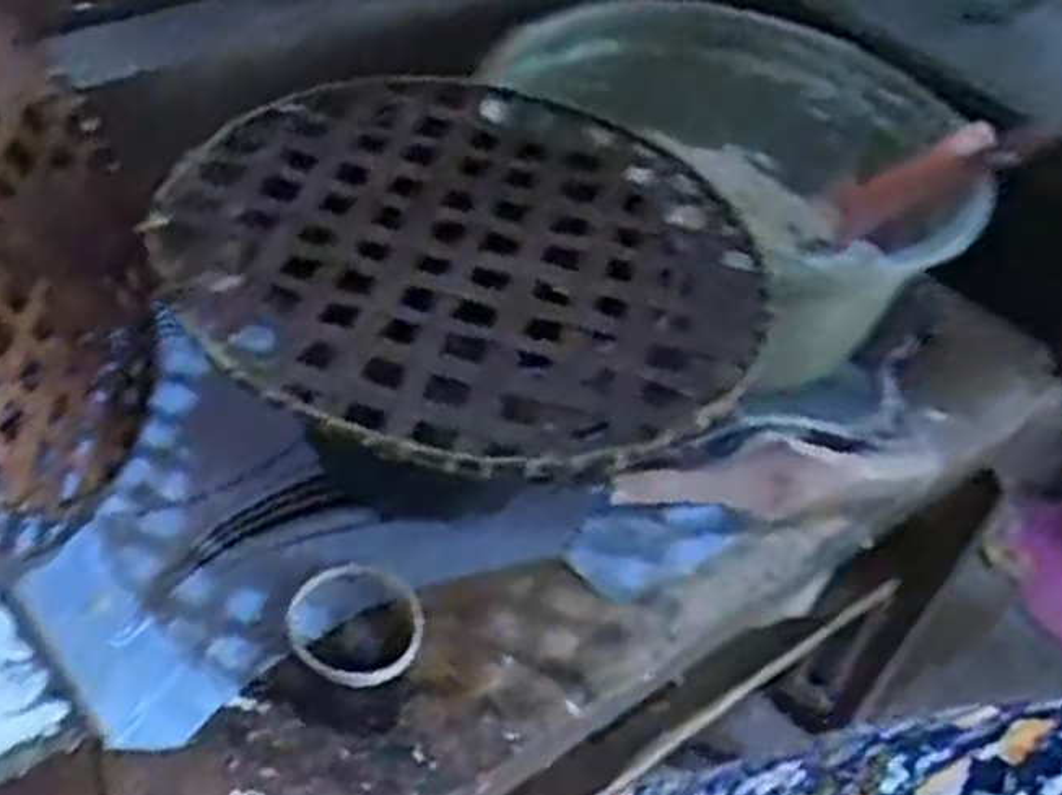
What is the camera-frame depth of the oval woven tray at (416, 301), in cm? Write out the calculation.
Edges: (165, 177), (749, 371)
Real size across the line of sight ≈ 38.9 cm
Size in the image = √((749 − 165)² + (371 − 177)²) = 615 px
Focal length ≈ 1190 px
Depth = focal length × real size / size in the image = 1190 × 38.9 / 615 = 75.3 cm
